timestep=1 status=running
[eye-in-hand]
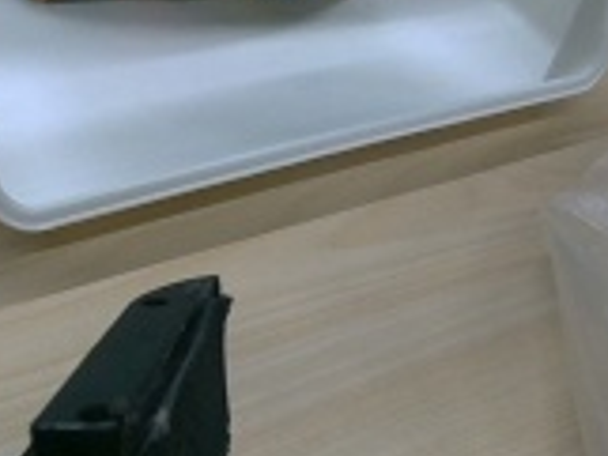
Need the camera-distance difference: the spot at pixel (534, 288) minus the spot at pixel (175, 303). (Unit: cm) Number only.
16.9
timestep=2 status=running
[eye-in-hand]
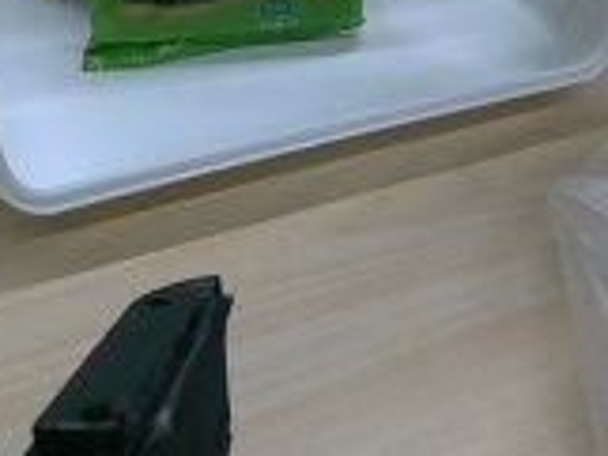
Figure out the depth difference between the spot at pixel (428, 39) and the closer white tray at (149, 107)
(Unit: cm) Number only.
5.1
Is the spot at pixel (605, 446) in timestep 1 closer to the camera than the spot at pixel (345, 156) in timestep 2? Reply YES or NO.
YES
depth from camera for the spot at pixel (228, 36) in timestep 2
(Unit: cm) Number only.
32.7
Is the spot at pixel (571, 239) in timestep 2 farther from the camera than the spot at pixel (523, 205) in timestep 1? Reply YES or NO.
NO
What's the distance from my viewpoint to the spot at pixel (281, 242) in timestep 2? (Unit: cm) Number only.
26.5
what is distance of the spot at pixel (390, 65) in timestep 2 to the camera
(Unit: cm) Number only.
34.3
